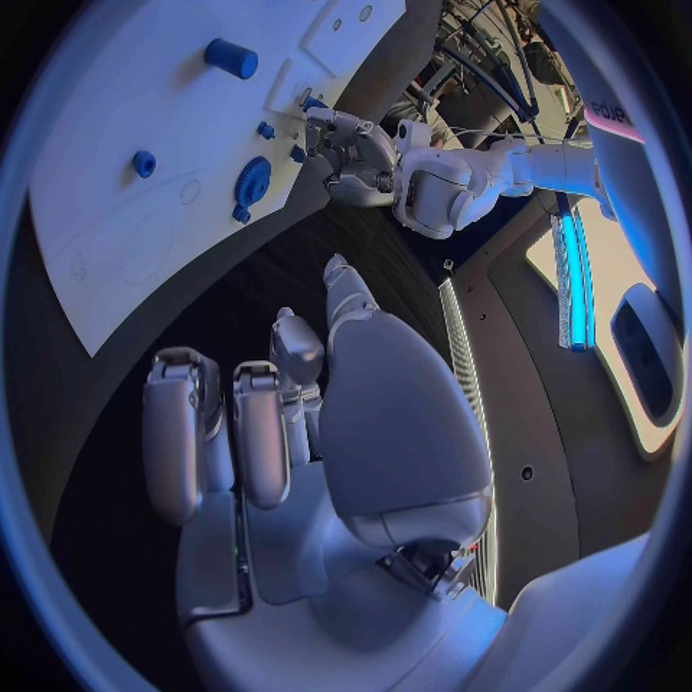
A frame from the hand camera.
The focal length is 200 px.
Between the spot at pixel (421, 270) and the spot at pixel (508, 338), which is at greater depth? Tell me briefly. Looks like the spot at pixel (421, 270).
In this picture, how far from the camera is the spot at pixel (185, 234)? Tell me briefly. Estimated at 0.16m.
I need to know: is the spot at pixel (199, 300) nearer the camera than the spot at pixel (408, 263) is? yep
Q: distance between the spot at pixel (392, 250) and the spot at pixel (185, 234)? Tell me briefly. About 1.97m apart.
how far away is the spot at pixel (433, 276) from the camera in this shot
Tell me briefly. About 2.49m.
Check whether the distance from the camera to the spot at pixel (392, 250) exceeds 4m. nope
